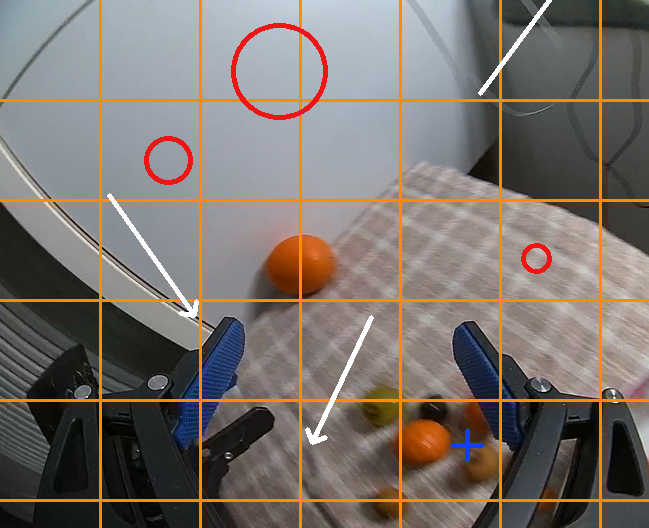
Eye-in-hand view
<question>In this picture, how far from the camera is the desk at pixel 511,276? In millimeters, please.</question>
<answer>about 219 mm</answer>
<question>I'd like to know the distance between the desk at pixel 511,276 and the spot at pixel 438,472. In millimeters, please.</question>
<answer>about 174 mm</answer>
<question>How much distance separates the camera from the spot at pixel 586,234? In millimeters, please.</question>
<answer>about 191 mm</answer>
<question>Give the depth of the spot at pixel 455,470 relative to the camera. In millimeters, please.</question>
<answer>about 158 mm</answer>
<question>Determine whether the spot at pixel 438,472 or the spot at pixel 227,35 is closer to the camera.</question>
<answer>the spot at pixel 438,472</answer>
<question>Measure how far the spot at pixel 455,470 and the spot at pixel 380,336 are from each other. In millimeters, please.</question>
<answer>about 136 mm</answer>
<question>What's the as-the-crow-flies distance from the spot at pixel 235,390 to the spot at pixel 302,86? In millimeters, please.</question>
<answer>about 336 mm</answer>
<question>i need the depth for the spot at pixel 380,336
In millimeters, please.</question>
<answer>about 256 mm</answer>
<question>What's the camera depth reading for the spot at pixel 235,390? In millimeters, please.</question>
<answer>about 298 mm</answer>
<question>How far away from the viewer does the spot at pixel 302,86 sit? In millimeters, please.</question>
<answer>about 266 mm</answer>
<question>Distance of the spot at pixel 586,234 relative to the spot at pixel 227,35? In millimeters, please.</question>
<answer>about 386 mm</answer>
